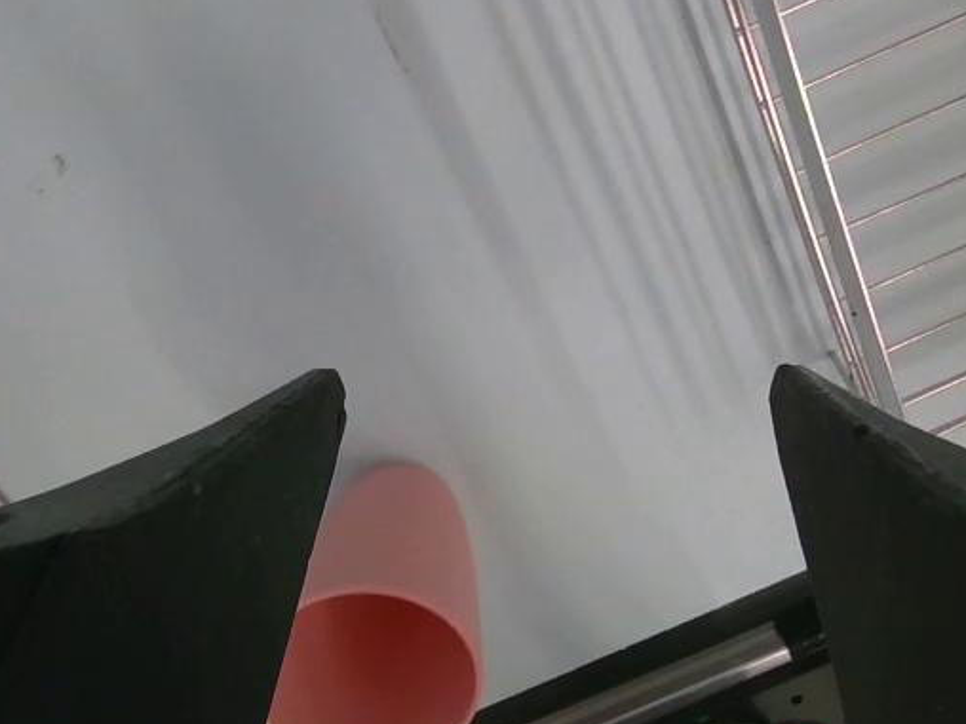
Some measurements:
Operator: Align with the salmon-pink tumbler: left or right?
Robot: Left
